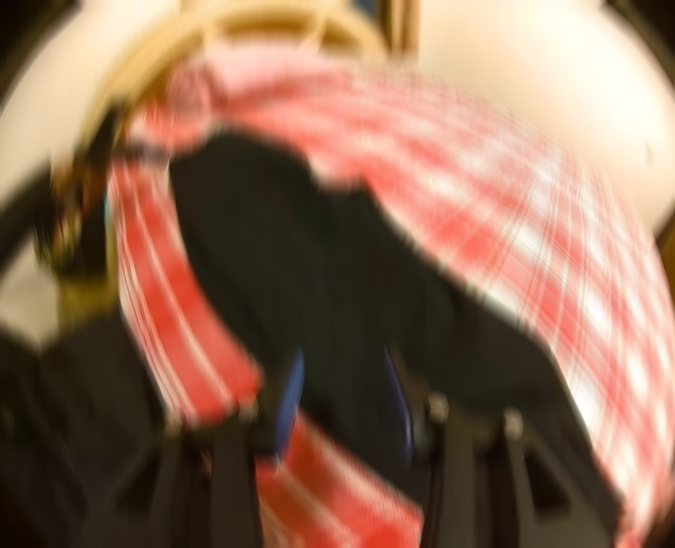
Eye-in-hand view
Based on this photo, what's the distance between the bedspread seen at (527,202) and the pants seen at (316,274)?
~41.8 cm
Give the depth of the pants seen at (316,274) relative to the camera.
~24.5 cm
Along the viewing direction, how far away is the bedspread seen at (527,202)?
~37.0 cm
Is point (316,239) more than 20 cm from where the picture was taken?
yes
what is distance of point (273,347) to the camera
~20.5 cm
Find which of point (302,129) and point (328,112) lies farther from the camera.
point (328,112)
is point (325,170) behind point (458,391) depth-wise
yes
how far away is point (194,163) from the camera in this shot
~31.8 cm
